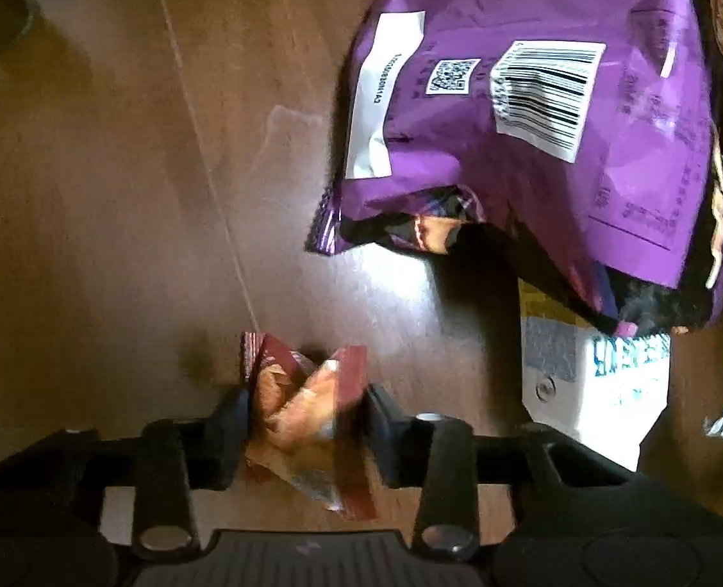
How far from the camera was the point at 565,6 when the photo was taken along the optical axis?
4.14 inches

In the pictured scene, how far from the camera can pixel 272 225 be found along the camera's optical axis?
0.555 feet

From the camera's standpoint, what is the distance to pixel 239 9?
0.161 m

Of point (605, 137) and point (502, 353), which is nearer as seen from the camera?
point (605, 137)

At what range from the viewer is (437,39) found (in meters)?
0.133

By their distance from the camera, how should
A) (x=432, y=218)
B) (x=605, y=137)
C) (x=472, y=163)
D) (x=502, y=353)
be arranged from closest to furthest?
(x=605, y=137) → (x=472, y=163) → (x=432, y=218) → (x=502, y=353)

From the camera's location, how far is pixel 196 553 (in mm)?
56

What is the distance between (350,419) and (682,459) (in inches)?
8.19

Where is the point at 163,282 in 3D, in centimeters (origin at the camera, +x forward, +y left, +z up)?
(16.5, 7.2, 0.4)

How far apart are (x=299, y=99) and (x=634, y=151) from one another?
119 mm

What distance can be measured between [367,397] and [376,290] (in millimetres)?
58

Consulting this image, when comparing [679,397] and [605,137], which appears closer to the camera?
[605,137]

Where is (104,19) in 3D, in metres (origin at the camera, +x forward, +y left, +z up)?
(0.153, 0.103, 0.114)

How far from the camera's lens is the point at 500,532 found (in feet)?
0.629

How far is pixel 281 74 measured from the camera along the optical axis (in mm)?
166

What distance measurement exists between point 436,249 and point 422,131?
42 millimetres

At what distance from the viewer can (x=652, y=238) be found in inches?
4.14

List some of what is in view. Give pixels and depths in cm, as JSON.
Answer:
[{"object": "dark wooden floor", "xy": [88, 214], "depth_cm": 15.8}, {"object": "large purple chip bag", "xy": [536, 112], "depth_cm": 11.0}, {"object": "small crumpled red-orange wrapper", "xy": [306, 407], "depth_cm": 12.2}, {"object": "flat white carton", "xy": [588, 388], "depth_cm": 14.0}]
